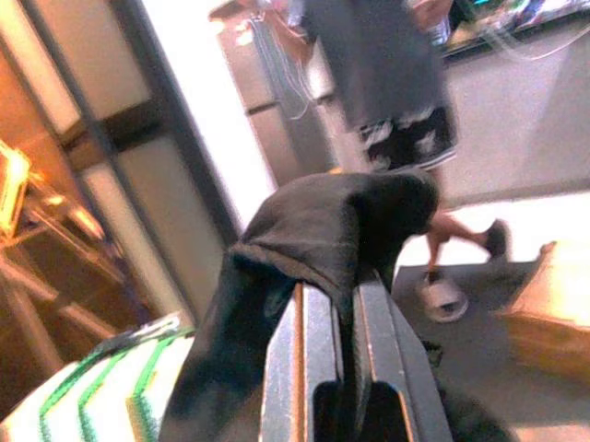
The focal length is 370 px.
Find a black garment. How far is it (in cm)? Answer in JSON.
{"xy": [326, 226], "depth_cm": 9.8}
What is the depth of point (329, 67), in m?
1.000
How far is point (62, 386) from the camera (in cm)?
30.0
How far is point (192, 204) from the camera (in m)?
0.892
